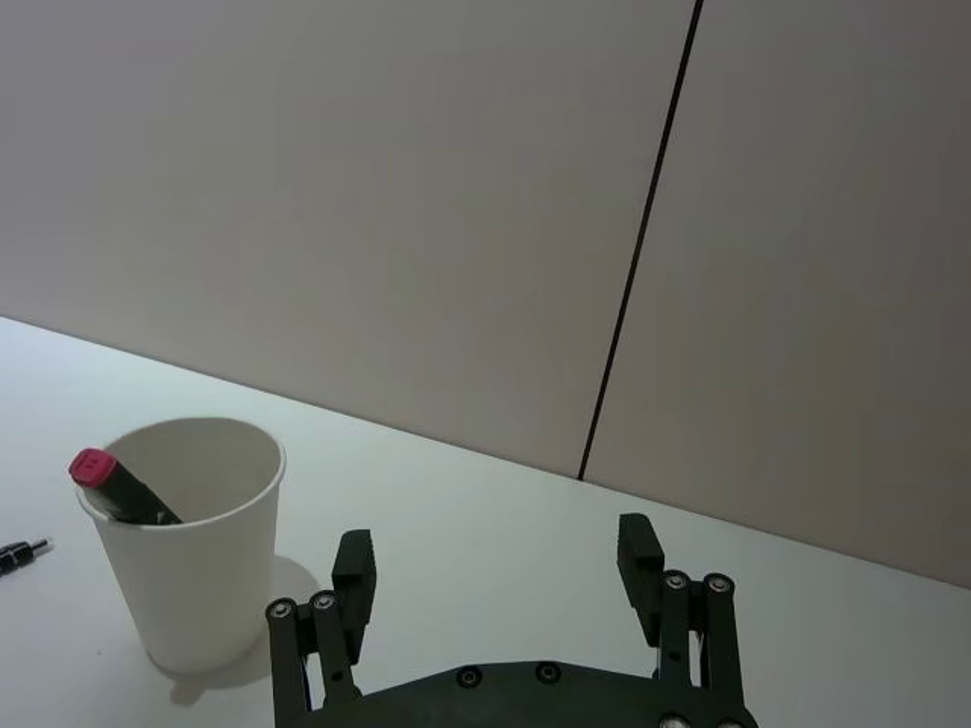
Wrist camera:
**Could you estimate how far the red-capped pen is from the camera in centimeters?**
Around 28.0 centimetres

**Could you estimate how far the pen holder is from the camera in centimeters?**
Around 31.6 centimetres

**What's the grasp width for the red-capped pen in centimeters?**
Around 2.3 centimetres

